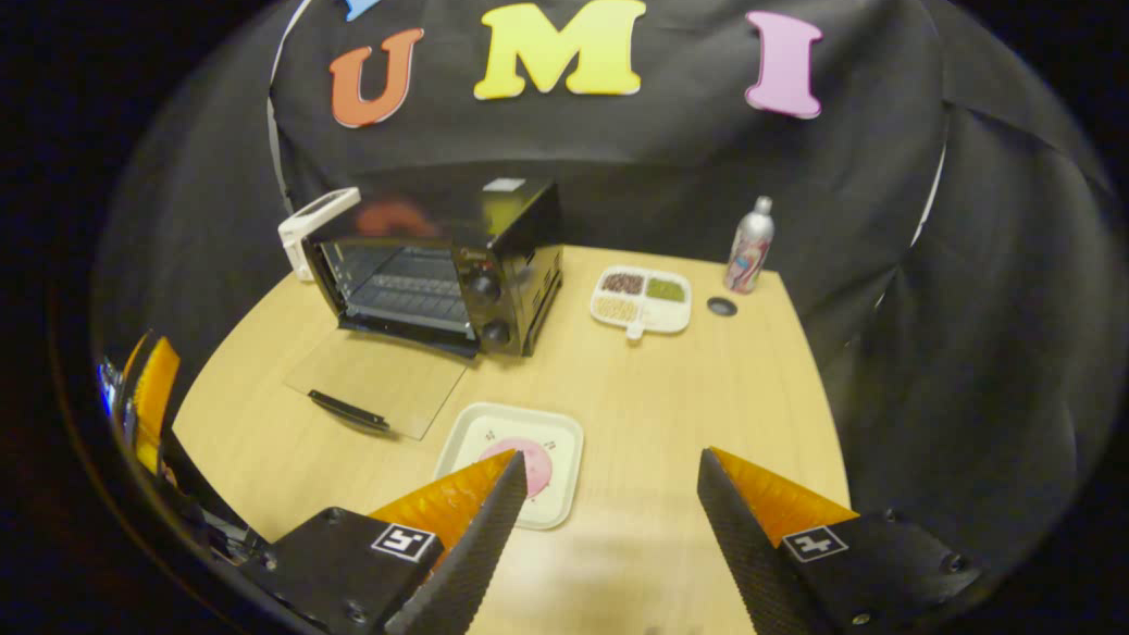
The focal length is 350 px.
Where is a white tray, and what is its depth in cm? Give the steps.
Position in the image: (664, 315)
Opposite edges: (591, 296), (690, 313)
Apparent size = √((690 − 591)² + (313 − 296)²) = 100 px
Physical size ≈ 16.3 cm
Distance = focal length × physical size ÷ apparent size = 350 × 16.3 ÷ 100 = 57.0 cm
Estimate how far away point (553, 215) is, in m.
0.515
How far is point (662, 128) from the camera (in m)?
0.580
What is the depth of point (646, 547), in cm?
27.4
